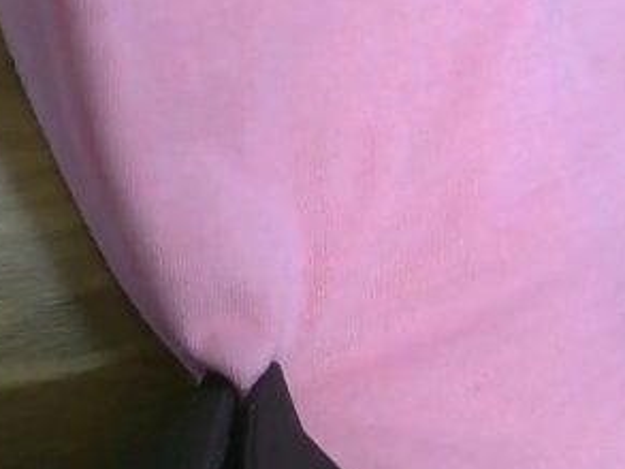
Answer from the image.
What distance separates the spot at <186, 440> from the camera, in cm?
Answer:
About 10.3 cm.
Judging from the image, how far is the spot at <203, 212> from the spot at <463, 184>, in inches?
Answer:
About 2.5 in.
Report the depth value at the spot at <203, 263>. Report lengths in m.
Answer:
About 0.136 m.
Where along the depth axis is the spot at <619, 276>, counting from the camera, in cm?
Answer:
About 20.6 cm.
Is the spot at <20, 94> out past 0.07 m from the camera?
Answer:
Yep.
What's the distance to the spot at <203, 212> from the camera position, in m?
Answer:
About 0.137 m.
